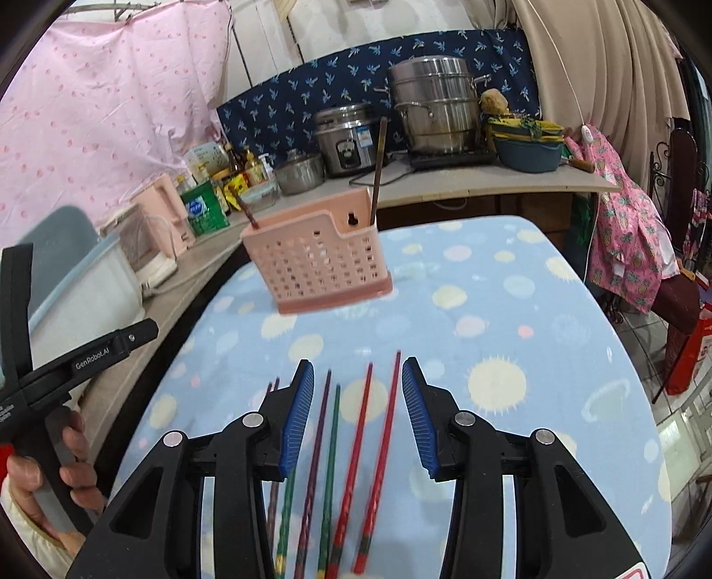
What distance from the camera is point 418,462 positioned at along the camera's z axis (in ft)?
0.681

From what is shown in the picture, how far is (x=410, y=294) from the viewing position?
38.9 centimetres

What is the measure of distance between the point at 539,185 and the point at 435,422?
70.8cm

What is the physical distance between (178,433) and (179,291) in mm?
532

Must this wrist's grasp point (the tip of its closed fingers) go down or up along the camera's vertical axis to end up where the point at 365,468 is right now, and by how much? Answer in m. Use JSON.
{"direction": "down", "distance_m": 0.116}

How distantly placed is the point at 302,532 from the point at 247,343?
290 mm

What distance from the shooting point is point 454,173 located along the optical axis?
0.711 meters

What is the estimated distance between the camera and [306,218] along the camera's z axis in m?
0.329

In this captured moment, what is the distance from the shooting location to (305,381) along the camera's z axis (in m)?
0.108

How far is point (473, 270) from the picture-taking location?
0.390 meters

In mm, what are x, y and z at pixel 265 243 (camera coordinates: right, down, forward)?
(-125, -76, 355)

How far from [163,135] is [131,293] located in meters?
0.791

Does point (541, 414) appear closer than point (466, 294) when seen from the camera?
Yes

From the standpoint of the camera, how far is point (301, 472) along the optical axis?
0.224m

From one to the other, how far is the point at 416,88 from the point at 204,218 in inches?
29.86

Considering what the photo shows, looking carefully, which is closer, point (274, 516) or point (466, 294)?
point (274, 516)

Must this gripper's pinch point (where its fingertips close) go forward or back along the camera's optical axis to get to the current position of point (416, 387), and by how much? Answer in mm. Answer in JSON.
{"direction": "back", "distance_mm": 31}

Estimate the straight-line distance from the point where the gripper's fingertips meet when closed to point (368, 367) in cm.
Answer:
18.2

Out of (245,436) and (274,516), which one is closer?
(245,436)

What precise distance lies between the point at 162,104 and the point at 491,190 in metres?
1.227

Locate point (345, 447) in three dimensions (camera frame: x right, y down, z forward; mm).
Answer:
(-11, 141, 237)

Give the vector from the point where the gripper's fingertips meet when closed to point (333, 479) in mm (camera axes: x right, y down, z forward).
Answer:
(-23, 128, 83)

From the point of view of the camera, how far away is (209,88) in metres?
0.851

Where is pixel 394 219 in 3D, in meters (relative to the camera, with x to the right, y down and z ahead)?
(0.100, -0.214, 0.716)

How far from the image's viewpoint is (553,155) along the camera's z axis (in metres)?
0.552

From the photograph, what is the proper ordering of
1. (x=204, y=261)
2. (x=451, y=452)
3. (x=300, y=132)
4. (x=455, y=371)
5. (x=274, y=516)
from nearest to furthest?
(x=451, y=452), (x=274, y=516), (x=455, y=371), (x=204, y=261), (x=300, y=132)

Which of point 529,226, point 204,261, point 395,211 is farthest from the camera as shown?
point 395,211
